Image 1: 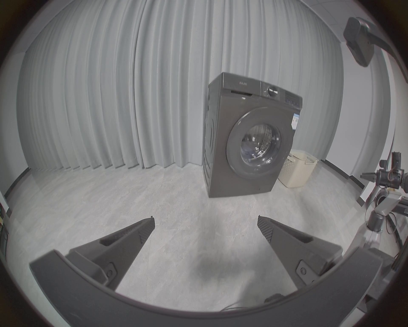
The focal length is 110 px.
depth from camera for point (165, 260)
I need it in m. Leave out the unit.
0.440
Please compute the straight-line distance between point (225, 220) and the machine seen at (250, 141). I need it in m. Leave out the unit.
0.602
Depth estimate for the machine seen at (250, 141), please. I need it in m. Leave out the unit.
0.787
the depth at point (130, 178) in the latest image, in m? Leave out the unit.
0.999
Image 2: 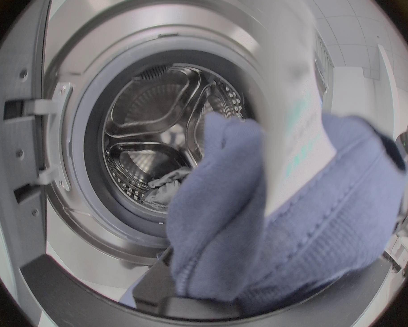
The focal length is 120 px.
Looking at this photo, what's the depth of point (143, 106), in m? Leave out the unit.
0.331
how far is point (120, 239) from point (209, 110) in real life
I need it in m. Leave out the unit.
0.462
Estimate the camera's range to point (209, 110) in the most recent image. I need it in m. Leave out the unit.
0.424
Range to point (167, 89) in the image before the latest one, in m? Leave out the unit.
0.874
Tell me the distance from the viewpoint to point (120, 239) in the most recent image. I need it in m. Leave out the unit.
0.145
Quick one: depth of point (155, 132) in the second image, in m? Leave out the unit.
0.370
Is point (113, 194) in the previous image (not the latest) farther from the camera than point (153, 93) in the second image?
yep
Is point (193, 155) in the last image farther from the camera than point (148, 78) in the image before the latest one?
nope
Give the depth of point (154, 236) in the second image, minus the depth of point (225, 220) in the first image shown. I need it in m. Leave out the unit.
-0.511
